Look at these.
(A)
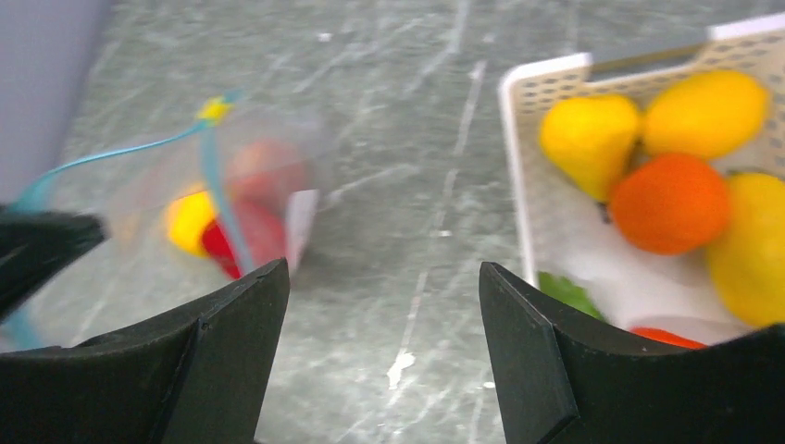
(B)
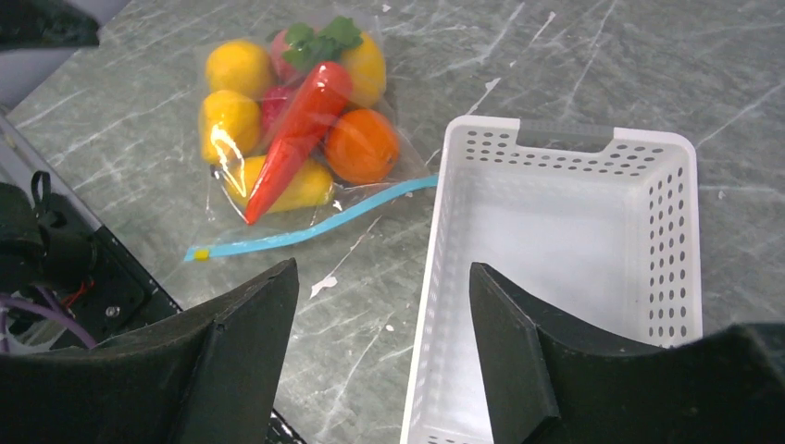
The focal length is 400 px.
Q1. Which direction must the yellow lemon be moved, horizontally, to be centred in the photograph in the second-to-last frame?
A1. Left.

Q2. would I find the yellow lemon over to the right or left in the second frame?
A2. Left.

